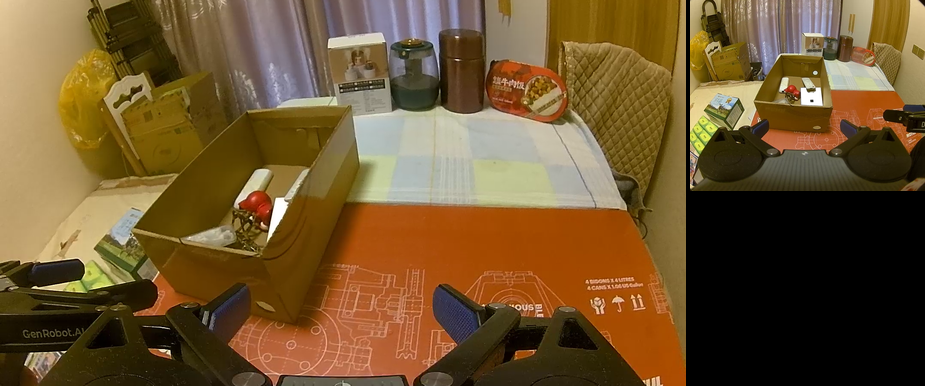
The depth of the spot at pixel [729, 51] is 879 millimeters.
The depth of the red mat seen at [858, 105] is 452 millimeters.
The depth of the checked cloth seen at [858, 78] is 624 millimeters.
The depth of the cardboard box seen at [792, 114] is 293 millimeters.
